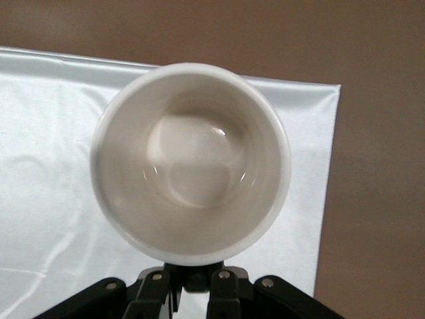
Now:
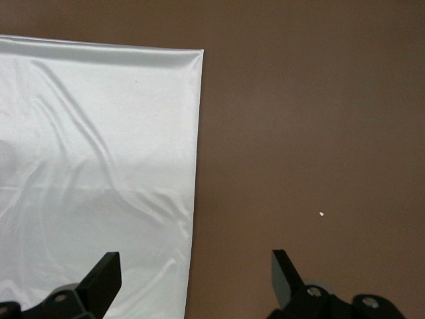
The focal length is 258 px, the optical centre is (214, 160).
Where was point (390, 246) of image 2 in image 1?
out of view
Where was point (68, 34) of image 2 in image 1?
[139, 55]
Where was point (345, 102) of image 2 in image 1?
out of view
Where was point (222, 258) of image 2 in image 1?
out of view
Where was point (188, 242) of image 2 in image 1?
out of view
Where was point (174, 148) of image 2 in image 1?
[283, 230]
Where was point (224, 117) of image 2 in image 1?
[365, 187]
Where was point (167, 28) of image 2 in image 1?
[285, 53]
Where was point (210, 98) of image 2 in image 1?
[344, 158]
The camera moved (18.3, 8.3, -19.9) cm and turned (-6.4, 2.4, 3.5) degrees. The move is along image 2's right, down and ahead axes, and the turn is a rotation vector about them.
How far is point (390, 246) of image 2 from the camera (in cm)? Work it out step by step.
Same point in image 1: out of view, so can't triangulate
Depth by eye ≈ 60.6 cm
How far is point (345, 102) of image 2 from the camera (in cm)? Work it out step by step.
Same point in image 1: out of view, so can't triangulate
Depth by eye ≈ 57.6 cm
